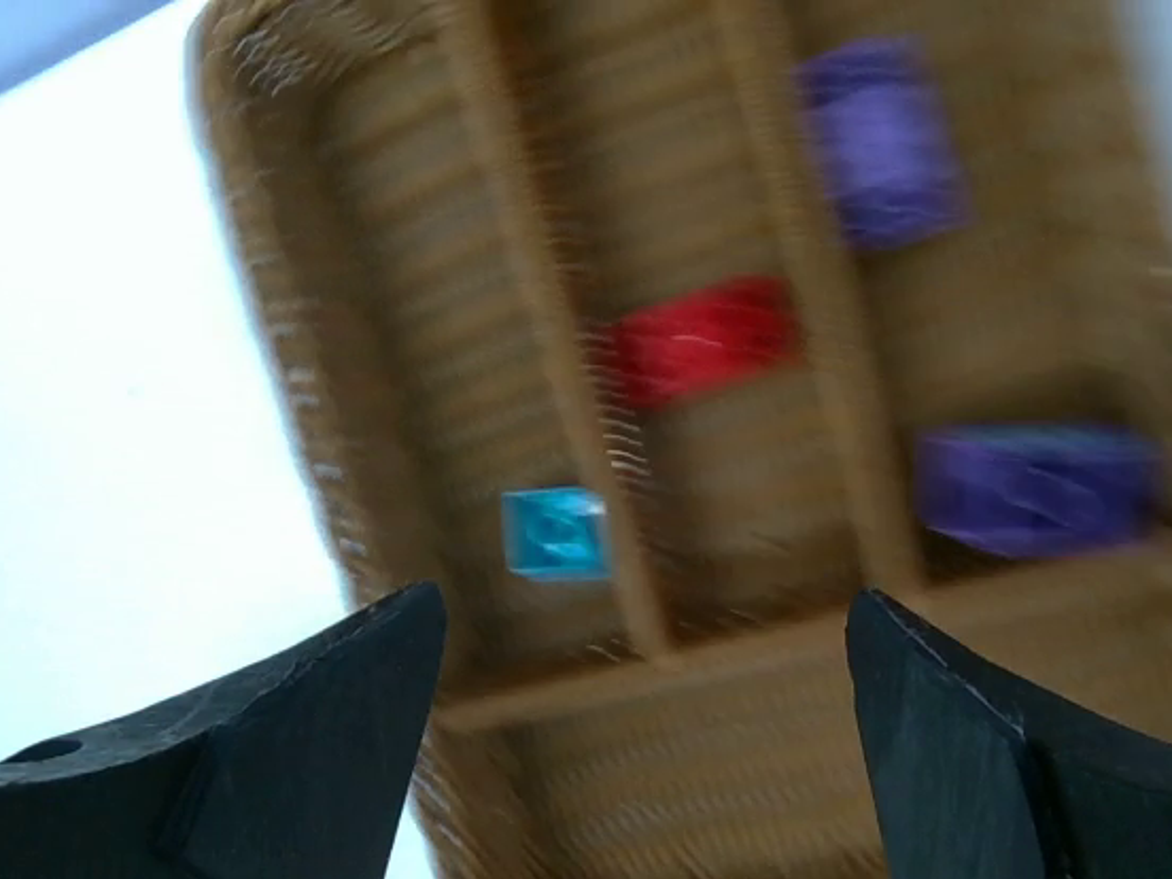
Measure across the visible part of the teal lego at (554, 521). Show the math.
Actual size ≈ 3.5 cm
Opposite edges: (553, 487), (557, 580)
Size in pixels = √((557 - 553)² + (580 - 487)²) = 93 px
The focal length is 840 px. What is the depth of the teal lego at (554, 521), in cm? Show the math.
Distance = focal length × actual size / size in pixels = 840 × 3.5 / 93 = 31.6 cm
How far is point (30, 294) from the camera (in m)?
0.380
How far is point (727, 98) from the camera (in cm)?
30.1
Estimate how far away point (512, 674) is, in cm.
32.3
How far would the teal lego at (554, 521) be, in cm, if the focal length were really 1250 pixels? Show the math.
Distance = focal length × actual size / size in pixels = 1250 × 3.5 / 93 = 47.0 cm
